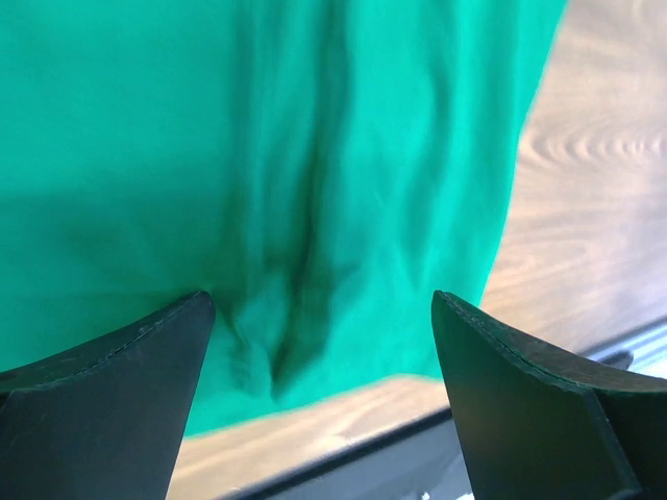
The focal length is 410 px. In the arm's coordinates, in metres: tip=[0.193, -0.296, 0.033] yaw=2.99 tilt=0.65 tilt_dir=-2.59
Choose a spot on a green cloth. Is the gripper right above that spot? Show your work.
Green cloth: at (299, 160)
Going straight down, the gripper lands at: (293, 273)
Error right in the picture ≈ 0.004 m
Error up in the picture ≈ 0.046 m
Picture right, in the arm's axes = (cos(yaw), sin(yaw)) = (cos(2.99), sin(2.99)) = (-0.989, 0.151)
Picture up, in the arm's axes = (-sin(yaw), cos(yaw)) = (-0.151, -0.989)
Move = error right · picture right + error up · picture up = 0.004 · (-0.989, 0.151) + 0.046 · (-0.151, -0.989) = (-0.011, -0.045) m
Goal = tip + move = (0.193, -0.296) + (-0.011, -0.045) = (0.182, -0.341) m
Length of the move = √((-0.011)² + (-0.045)²) = 0.046 m
Lined up (within 0.02 m)? 0.046 ≥ 0.02, so no
